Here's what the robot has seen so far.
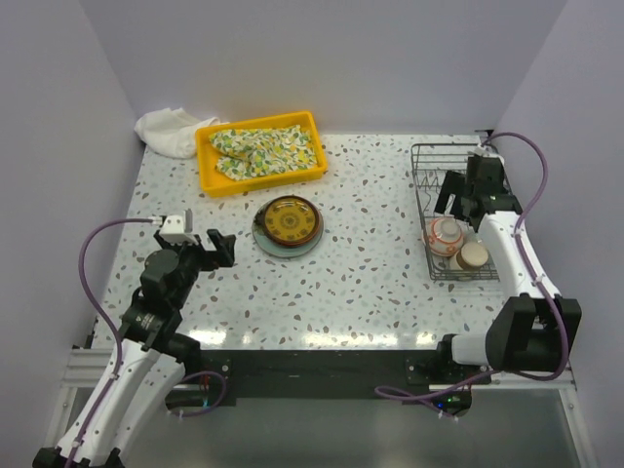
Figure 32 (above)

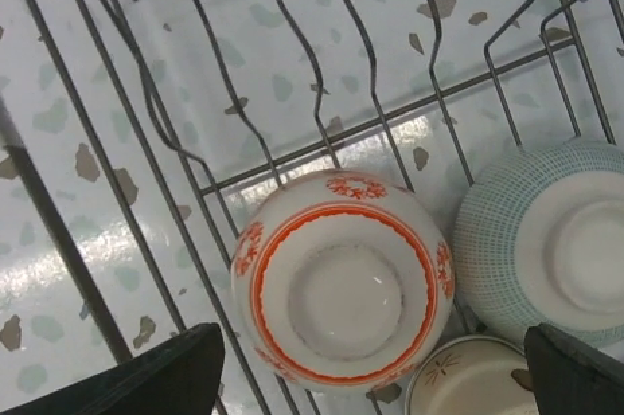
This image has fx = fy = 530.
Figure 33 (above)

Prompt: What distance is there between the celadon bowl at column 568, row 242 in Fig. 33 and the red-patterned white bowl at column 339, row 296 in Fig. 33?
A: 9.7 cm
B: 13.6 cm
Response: A: 9.7 cm

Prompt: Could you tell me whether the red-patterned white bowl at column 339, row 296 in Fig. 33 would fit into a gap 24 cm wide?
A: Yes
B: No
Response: A: Yes

